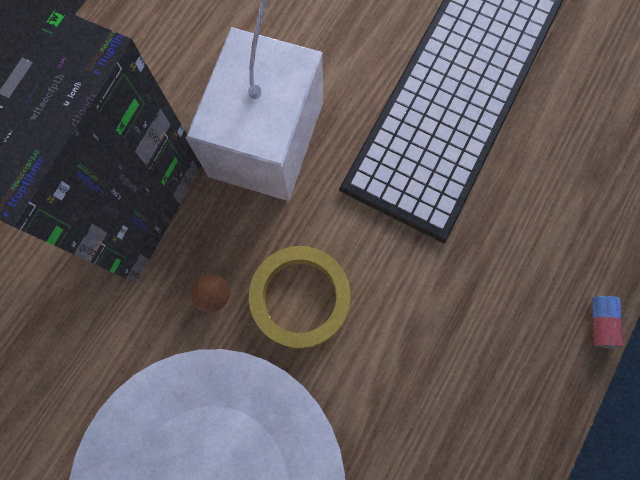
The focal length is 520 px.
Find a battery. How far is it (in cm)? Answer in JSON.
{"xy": [607, 321], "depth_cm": 52.3}
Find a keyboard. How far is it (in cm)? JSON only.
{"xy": [448, 111], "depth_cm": 58.9}
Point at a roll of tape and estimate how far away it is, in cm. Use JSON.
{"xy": [283, 262], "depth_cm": 54.0}
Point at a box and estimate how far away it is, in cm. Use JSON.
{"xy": [91, 147], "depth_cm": 38.0}
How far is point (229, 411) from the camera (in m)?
0.524
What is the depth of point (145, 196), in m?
0.494
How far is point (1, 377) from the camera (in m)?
0.537
